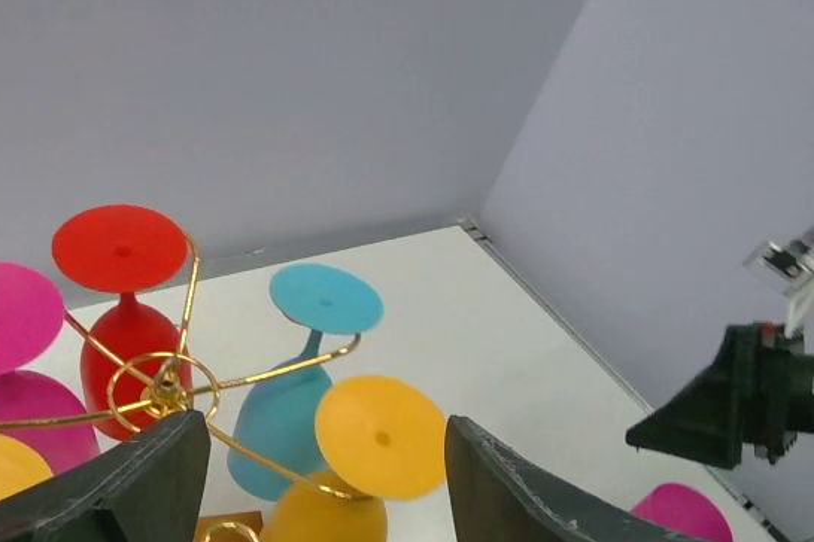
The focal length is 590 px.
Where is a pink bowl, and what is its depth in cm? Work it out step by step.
Location: (676, 508)
Endpoints: (647, 497), (728, 524)
Size in the image = sqrt((728 - 647)^2 + (524 - 497)^2) = 85 px
Physical size: about 8.0 cm
Distance = focal length * physical size / size in the image = 590 * 8.0 / 85 = 55.5 cm
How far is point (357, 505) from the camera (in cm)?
34.0
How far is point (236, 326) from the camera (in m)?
0.789
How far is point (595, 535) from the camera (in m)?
0.074
